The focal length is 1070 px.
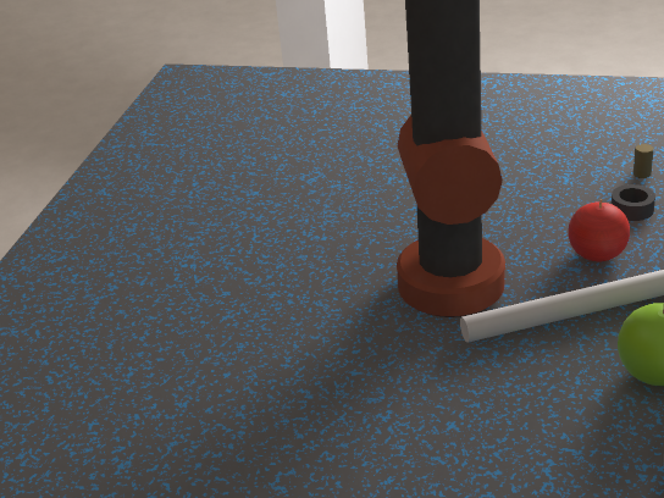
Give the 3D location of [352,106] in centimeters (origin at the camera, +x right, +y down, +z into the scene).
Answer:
(2.8, -19.4, 147.2)

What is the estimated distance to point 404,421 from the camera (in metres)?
0.94

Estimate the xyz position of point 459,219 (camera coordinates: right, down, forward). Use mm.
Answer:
(120, -28, 1003)

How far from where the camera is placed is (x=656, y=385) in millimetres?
930

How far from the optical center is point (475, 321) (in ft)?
3.31

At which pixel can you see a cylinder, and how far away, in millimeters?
(643, 161), 1238 millimeters

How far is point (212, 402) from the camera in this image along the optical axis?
984mm

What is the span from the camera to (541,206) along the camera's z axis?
121.7cm

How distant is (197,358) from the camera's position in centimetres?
104.0

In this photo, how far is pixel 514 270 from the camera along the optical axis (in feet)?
3.66

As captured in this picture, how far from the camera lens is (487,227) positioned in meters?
1.19
